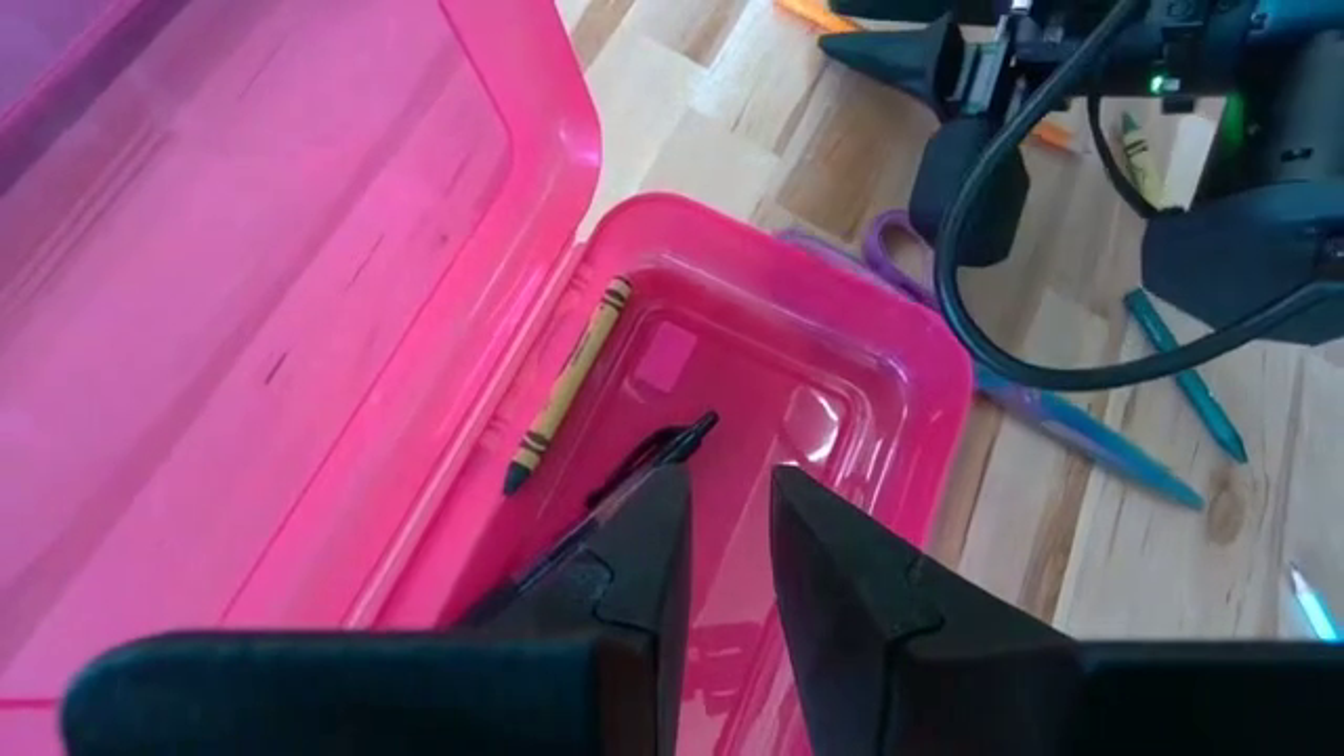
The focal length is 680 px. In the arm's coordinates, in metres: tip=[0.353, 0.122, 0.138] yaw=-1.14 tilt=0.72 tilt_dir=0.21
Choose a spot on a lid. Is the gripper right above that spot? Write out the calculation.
Lid: pixel (301, 166)
Spot straight below the gripper: (631, 573)
Gap right in the image: about -0.131 m
Gap up in the image: about 0.147 m
Image right, in the arm's axes = (cos(yaw), sin(yaw)) = (cos(-1.14), sin(-1.14)) = (0.418, -0.909)
Image up, in the arm's axes = (-sin(yaw), cos(yaw)) = (0.909, 0.418)
Move = gap right * image right + gap up * image up = -0.131 * (0.418, -0.909) + 0.147 * (0.909, 0.418) = (0.079, 0.181) m
New position = tip + move = (0.353, 0.122) + (0.079, 0.181) = (0.432, 0.303) m
Length of the move = sqrt(0.079^2 + 0.181^2) = 0.197 m
Lined up (within 0.02 m)? 0.197 >= 0.02, so no
